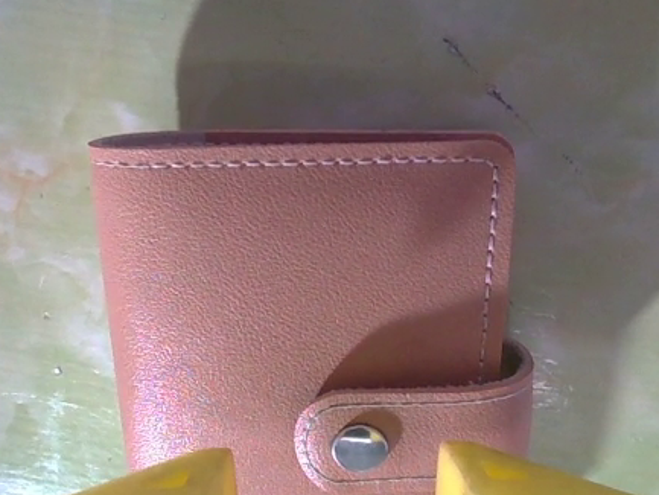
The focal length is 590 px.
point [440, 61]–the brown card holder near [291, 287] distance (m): 0.049
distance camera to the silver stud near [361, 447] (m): 0.104
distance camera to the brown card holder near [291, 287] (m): 0.100
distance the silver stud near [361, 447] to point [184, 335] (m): 0.036
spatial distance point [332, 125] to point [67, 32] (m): 0.055
